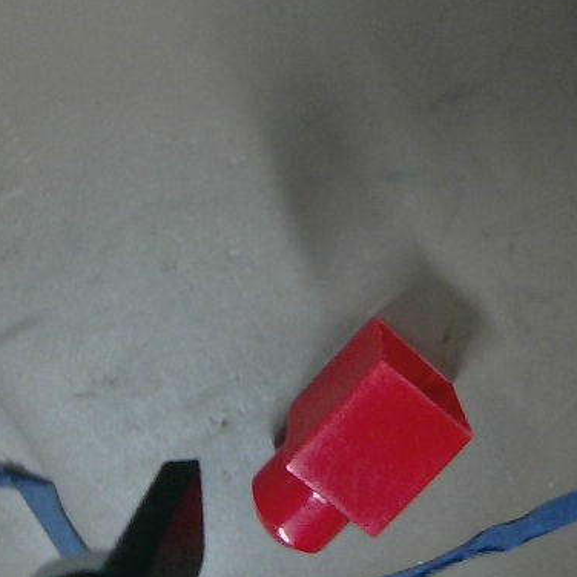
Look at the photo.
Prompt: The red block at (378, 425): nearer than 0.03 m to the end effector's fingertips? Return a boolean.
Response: true

